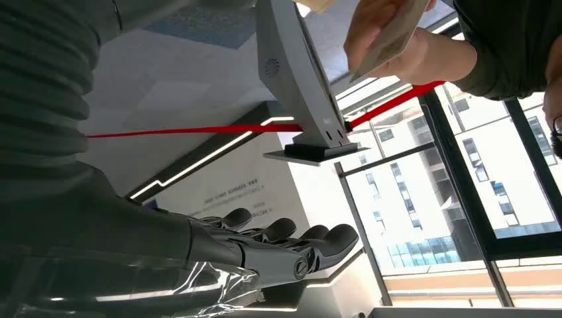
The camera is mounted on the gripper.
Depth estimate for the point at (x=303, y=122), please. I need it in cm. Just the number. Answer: 104.5
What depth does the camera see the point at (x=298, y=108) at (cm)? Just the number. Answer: 105.1
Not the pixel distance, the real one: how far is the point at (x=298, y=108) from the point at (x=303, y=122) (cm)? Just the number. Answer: 5.3
